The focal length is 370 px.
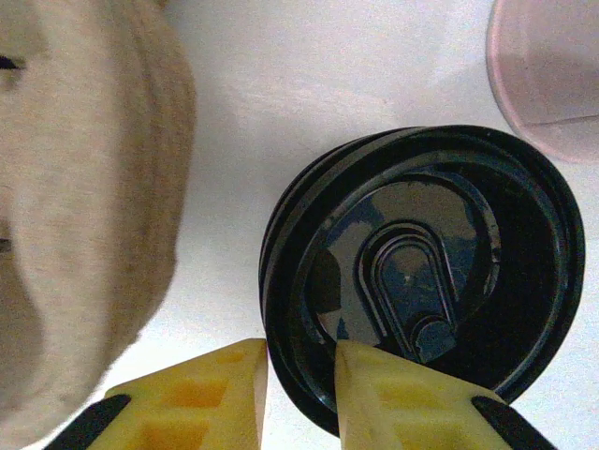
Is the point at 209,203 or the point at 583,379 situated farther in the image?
the point at 583,379

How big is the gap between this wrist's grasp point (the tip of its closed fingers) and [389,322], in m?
0.033

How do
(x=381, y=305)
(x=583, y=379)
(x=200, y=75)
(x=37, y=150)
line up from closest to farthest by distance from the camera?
1. (x=37, y=150)
2. (x=381, y=305)
3. (x=200, y=75)
4. (x=583, y=379)

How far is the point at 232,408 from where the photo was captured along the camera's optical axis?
0.061 m

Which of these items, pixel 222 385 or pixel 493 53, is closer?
pixel 222 385

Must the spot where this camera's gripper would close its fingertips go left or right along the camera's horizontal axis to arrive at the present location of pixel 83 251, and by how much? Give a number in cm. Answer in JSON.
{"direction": "left", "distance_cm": 3.5}

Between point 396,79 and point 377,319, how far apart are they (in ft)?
0.289

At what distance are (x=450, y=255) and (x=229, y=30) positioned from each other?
10.8 centimetres

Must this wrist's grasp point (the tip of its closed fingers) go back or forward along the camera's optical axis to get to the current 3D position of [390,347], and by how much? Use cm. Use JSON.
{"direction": "forward", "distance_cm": 2.0}

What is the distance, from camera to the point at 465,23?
13.5 centimetres

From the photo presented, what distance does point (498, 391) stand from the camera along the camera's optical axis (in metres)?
0.105

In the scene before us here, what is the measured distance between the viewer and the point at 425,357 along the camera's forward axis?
11.5 centimetres

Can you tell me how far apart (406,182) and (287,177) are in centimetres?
5.3

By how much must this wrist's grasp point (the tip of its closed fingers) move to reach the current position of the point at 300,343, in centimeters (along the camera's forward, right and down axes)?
(0.1, -0.1, -0.3)

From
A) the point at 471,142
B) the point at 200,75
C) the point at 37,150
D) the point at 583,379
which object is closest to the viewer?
the point at 37,150

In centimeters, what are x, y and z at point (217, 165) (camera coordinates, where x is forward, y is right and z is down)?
(14.0, -3.0, -2.3)

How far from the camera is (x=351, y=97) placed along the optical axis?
138 millimetres

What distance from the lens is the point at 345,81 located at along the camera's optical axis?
13.7cm

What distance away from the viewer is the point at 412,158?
83 millimetres

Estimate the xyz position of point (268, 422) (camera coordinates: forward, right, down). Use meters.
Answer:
(0.161, -0.013, 0.087)

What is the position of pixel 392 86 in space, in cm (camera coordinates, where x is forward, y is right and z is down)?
(13.8, 3.6, -5.2)

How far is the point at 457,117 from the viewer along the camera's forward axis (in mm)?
142

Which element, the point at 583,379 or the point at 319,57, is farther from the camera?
the point at 583,379

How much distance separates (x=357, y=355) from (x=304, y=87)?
0.321ft

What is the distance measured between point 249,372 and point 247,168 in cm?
8.6

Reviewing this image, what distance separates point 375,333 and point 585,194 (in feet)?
0.366

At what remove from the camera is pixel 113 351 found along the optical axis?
0.225ft
